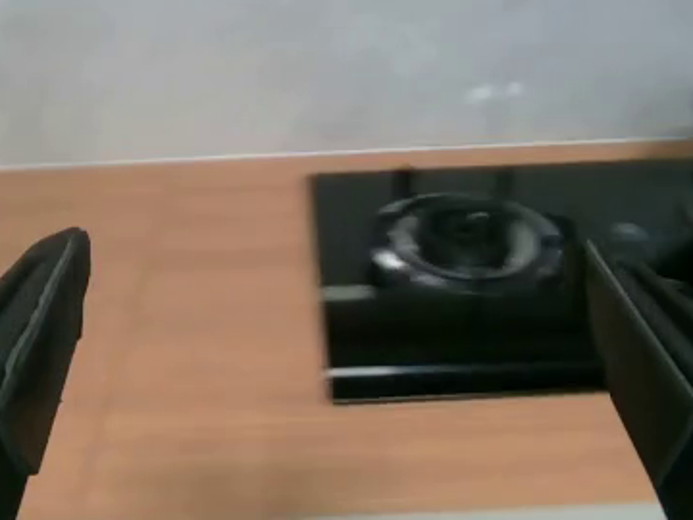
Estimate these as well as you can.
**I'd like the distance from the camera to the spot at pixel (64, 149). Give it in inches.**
The spot at pixel (64, 149) sits about 37.3 inches away.

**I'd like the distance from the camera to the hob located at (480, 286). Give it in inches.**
The hob located at (480, 286) sits about 27.6 inches away.

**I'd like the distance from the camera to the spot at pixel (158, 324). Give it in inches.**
The spot at pixel (158, 324) sits about 24.8 inches away.

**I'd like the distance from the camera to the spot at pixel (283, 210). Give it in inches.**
The spot at pixel (283, 210) sits about 32.4 inches away.

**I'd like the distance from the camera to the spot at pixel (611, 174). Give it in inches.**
The spot at pixel (611, 174) sits about 36.3 inches away.

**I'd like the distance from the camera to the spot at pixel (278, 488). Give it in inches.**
The spot at pixel (278, 488) sits about 19.1 inches away.

